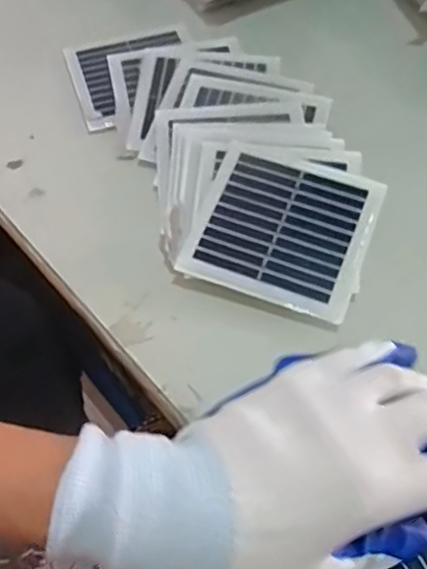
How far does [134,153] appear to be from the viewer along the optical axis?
417mm

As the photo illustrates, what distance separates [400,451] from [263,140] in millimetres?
224

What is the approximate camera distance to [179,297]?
0.35m

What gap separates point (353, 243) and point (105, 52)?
0.24 meters

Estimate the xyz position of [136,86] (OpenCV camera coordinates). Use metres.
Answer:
(-0.054, -0.136, 0.447)

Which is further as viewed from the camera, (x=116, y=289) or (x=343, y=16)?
(x=343, y=16)

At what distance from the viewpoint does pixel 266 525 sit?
0.701 feet

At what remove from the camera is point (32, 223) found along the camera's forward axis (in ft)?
1.28

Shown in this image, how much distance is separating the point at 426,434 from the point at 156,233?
197 mm

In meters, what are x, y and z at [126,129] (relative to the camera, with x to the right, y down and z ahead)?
(-0.059, -0.103, 0.428)

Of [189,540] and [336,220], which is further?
[336,220]

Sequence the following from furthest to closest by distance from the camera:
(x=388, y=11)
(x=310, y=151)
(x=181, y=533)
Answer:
1. (x=388, y=11)
2. (x=310, y=151)
3. (x=181, y=533)

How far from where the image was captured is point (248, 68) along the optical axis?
459 millimetres

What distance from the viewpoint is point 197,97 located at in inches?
17.06

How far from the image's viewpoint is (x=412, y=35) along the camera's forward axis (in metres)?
0.50

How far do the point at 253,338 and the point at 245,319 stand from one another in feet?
0.04

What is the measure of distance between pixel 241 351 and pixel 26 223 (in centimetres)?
16.0

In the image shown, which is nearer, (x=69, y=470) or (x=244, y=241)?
(x=69, y=470)

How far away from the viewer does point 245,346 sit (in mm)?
337

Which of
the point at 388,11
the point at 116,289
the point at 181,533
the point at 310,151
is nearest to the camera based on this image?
the point at 181,533

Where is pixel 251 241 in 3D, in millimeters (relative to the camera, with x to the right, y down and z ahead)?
(21, -24, 359)

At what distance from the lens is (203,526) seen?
21.4 centimetres
